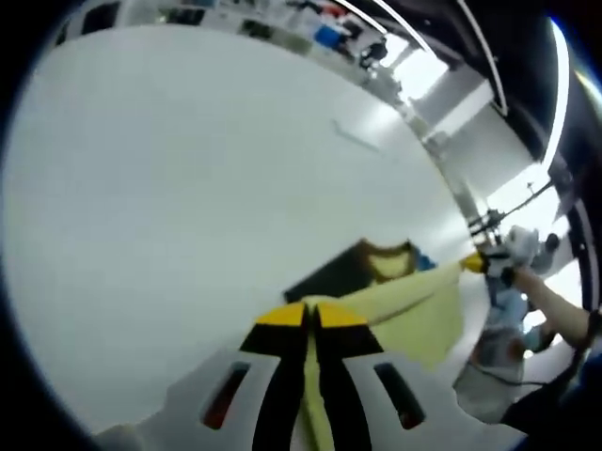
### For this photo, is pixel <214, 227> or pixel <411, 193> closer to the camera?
Pixel <214, 227> is nearer the lens.

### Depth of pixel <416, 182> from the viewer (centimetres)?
Depth: 50.6 cm.

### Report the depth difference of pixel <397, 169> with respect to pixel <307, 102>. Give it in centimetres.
About 7.8 cm.

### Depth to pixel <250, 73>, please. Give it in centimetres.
It's roughly 34.2 cm from the lens.

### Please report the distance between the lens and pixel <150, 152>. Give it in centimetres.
Roughly 15.4 cm from the viewpoint.

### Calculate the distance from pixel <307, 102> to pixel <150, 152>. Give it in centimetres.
Roughly 34.2 cm in a straight line.

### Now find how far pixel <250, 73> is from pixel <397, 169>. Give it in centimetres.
Approximately 42.4 cm.

